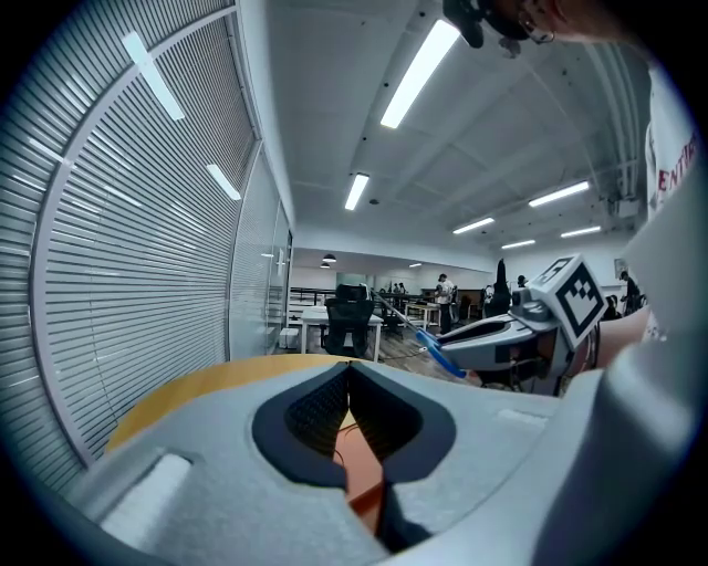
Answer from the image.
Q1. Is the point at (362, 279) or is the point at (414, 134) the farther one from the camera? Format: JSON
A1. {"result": "point at (362, 279)"}

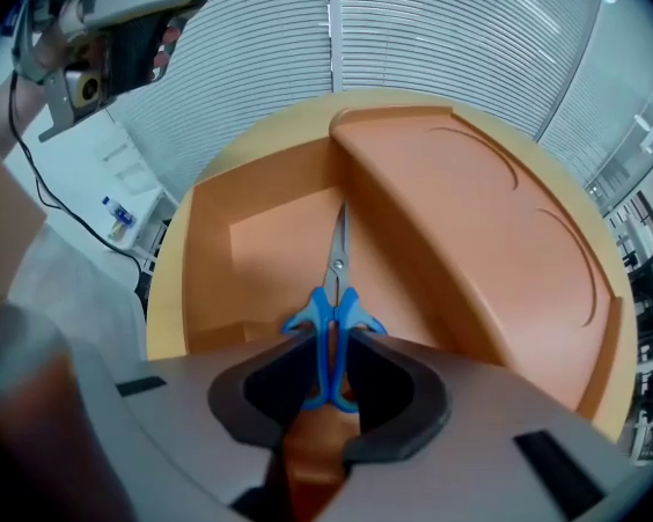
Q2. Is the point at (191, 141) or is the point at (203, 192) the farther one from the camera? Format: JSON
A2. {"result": "point at (191, 141)"}

